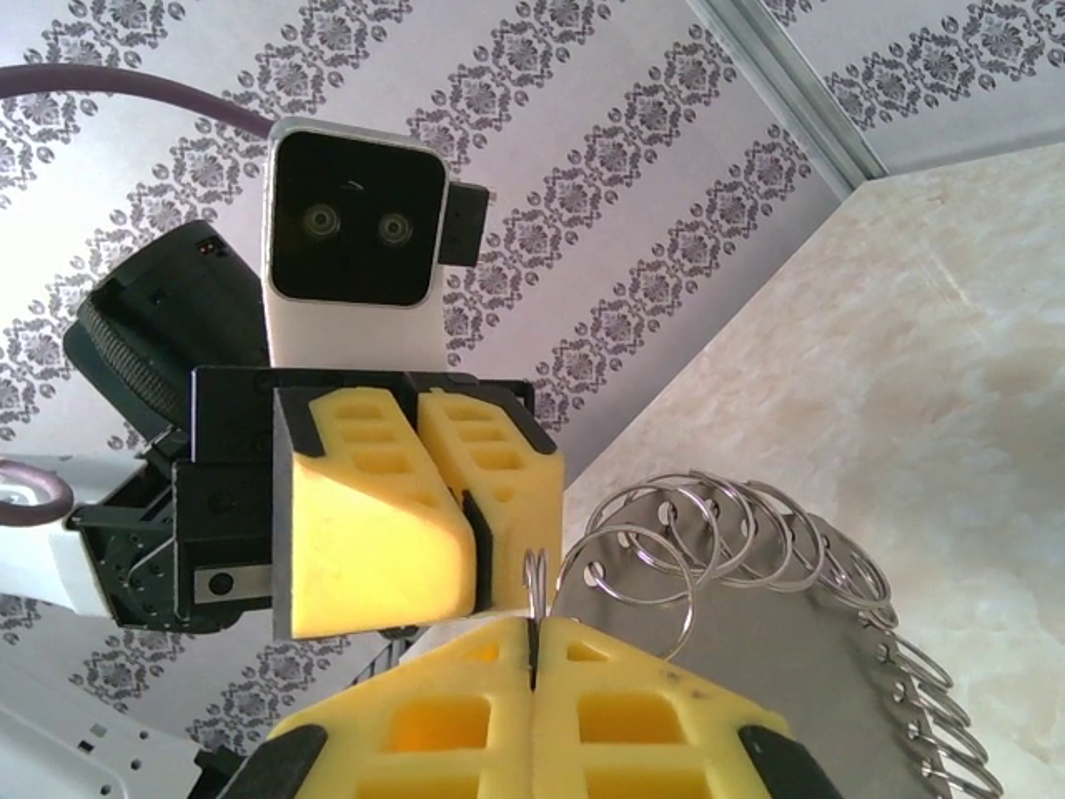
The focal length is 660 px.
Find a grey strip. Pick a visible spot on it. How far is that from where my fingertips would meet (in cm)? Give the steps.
Where the fingertips would meet: at (537, 653), depth ≈ 9.3 cm
Grey strip: at (704, 240), depth ≈ 71.9 cm
Forward = object depth − fingertip depth = 71.9 − 9.3 = 62.6 cm
Right of the fingertips ≈ 18.8 cm
Down from the fingertips ≈ -21.8 cm
Straight-line distance = √(forward² + right² + down²) = √(62.6² + 18.8² + (-21.8)²) = 68.9 cm
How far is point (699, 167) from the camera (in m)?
0.702
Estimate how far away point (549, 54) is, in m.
0.654
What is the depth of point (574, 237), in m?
0.696
